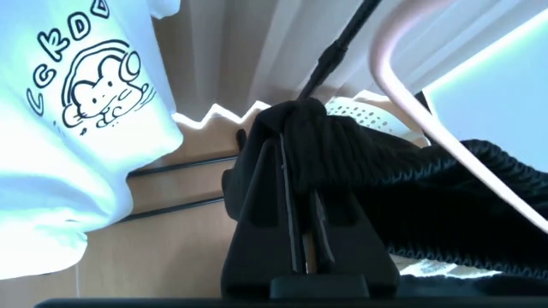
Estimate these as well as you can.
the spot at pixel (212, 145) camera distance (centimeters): 124.9
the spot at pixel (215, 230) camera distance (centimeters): 112.3
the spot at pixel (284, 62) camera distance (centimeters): 99.4
